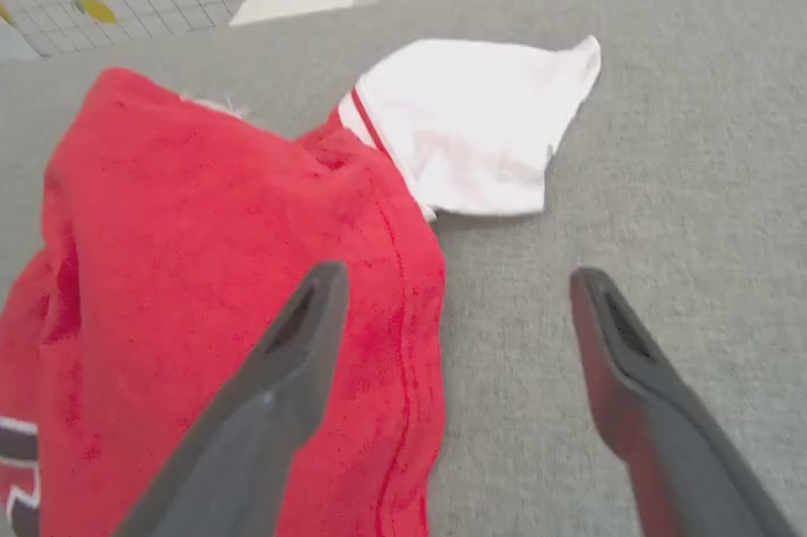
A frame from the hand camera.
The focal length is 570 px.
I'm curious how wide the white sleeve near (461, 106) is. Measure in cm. 9.7 centimetres
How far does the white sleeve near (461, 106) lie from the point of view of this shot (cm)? 25.6 centimetres
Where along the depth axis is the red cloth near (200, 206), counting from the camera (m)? 0.173 metres
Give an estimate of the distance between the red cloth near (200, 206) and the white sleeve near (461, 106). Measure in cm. 12.7 centimetres
